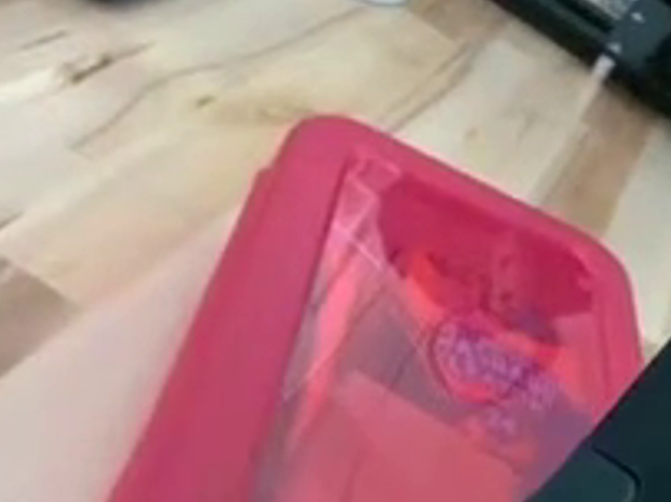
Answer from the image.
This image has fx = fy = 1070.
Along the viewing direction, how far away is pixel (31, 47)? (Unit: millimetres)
451 mm
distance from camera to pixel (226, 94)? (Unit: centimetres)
48.7 cm
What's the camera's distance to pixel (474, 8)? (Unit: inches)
28.5 in
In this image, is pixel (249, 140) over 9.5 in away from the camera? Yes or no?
Yes
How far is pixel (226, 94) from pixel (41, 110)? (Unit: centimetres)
8.8 cm
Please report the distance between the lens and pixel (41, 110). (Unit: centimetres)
42.2 cm
